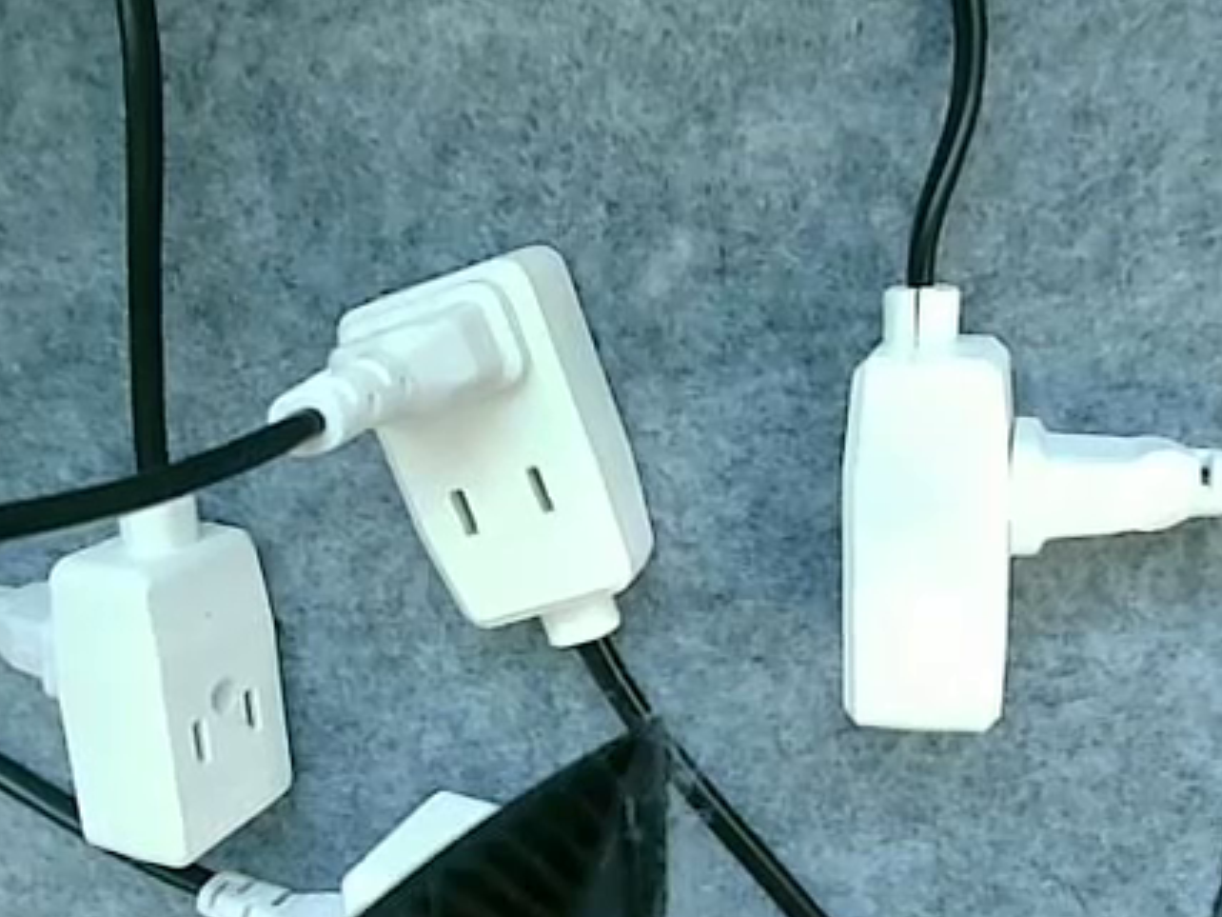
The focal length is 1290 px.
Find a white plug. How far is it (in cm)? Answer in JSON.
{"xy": [475, 375], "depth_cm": 15.7}
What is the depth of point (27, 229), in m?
0.195
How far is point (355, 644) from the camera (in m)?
0.209
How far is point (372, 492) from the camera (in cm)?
20.0
